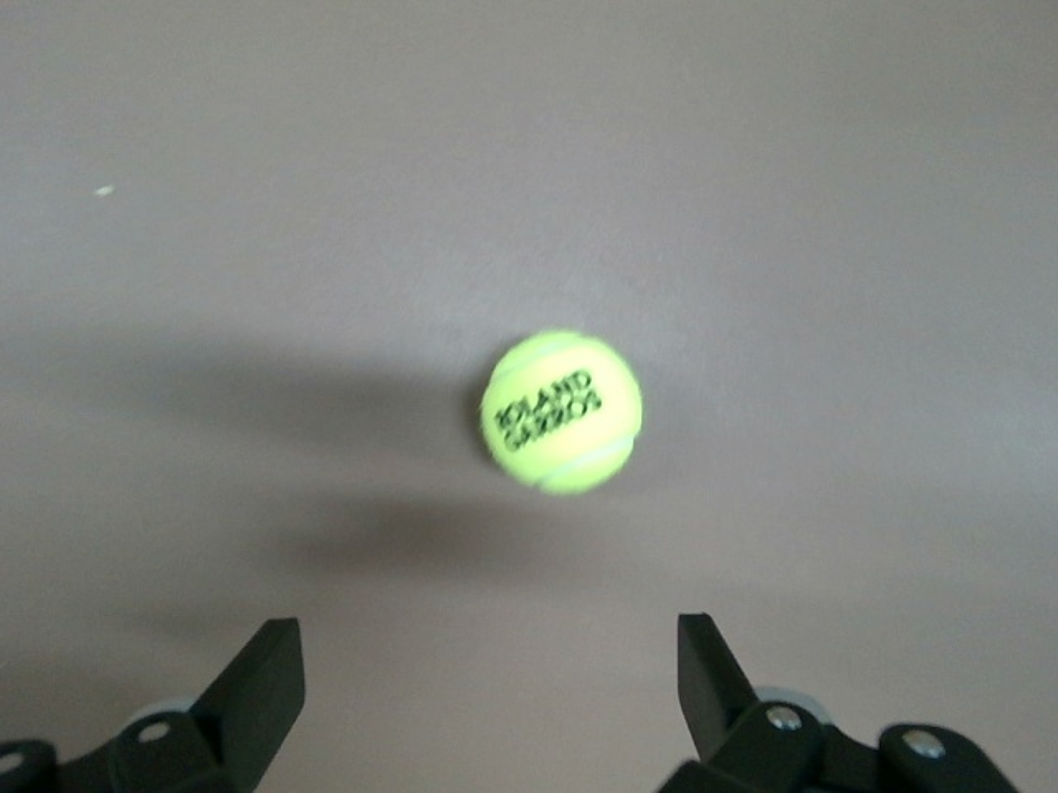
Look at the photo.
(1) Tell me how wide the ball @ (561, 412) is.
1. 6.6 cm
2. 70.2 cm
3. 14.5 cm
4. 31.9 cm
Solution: 1. 6.6 cm
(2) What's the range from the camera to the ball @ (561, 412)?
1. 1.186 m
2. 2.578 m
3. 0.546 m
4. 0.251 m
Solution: 4. 0.251 m
